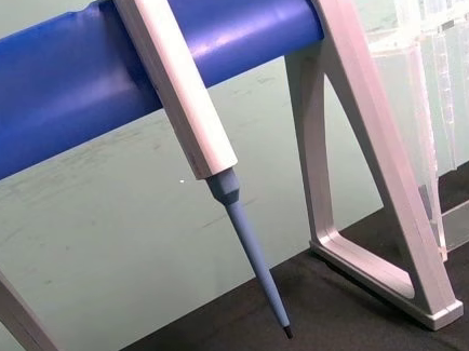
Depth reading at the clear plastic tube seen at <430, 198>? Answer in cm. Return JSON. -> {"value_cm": 34.1}
